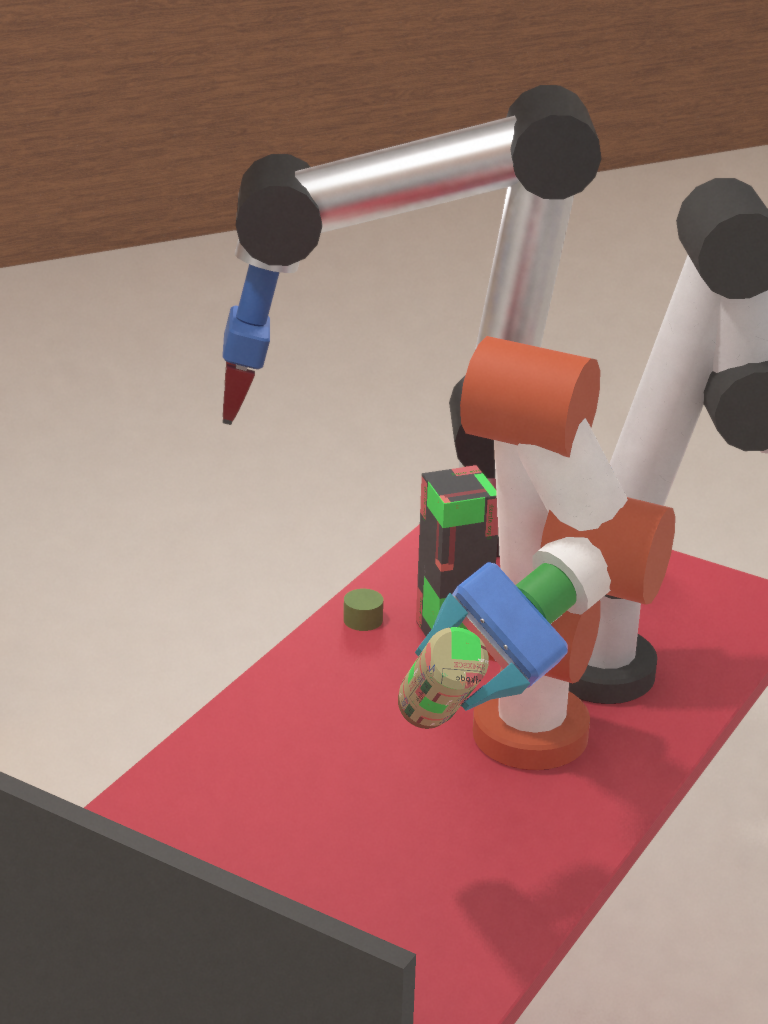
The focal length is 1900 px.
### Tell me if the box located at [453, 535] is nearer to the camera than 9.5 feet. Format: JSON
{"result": true}

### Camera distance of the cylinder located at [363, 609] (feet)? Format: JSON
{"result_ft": 7.7}

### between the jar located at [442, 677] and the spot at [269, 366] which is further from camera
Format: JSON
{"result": "spot at [269, 366]"}

